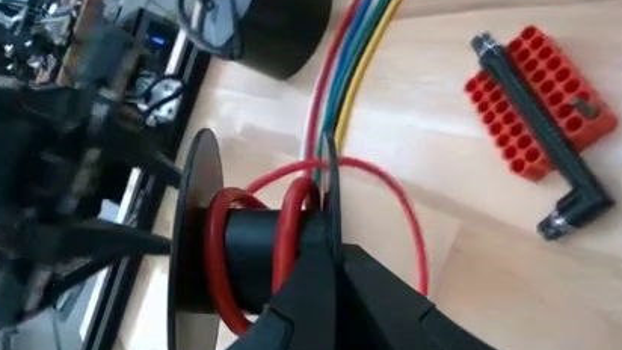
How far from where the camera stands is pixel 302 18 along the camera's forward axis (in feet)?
1.350

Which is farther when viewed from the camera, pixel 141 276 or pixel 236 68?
pixel 141 276

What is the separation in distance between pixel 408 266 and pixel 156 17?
2.645m

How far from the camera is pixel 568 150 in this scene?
0.209 m

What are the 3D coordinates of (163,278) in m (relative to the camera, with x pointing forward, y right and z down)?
(0.572, -0.174, 0.122)

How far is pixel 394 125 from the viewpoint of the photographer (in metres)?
0.323

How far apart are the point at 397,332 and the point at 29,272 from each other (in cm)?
25.5

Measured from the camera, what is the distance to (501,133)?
0.238 m

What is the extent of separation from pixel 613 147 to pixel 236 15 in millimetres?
284

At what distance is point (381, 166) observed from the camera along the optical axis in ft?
1.061

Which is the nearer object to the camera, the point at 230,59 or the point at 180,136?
the point at 230,59

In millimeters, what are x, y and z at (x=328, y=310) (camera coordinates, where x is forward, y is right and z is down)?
(72, 2, 20)

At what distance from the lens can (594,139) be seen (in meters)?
0.215

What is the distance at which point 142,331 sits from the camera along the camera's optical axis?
0.584 m

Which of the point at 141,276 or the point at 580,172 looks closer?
the point at 580,172

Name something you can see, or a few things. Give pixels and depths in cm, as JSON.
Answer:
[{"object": "black rod", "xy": [538, 106], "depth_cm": 22.3}]

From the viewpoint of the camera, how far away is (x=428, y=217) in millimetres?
280

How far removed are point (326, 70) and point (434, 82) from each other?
11.8 cm
